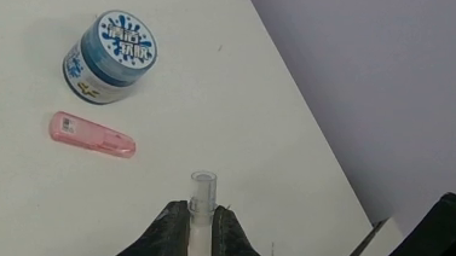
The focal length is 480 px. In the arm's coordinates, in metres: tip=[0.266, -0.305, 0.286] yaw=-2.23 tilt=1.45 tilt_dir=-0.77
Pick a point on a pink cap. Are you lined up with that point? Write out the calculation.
Pink cap: at (69, 129)
Where the gripper would land if lowered straight down: (199, 217)
Gap right in the image ≈ 0.041 m (measured parallel to the ground, though from here the point appears left of the landing spot)
Gap up in the image ≈ 0.179 m
Image right, in the arm's axes = (cos(yaw), sin(yaw)) = (cos(-2.23), sin(-2.23)) = (-0.612, -0.790)
Image up, in the arm's axes = (-sin(yaw), cos(yaw)) = (0.790, -0.612)
Move = gap right × image right + gap up × image up = 0.041 × (-0.612, -0.790) + 0.179 × (0.790, -0.612) = (0.116, -0.142) m
New position = tip + move = (0.266, -0.305) + (0.116, -0.142) = (0.382, -0.447) m
Distance to move = √(0.116² + (-0.142)²) = 0.183 m
Lined up (within 0.02 m)? 0.183 ≥ 0.02, so no
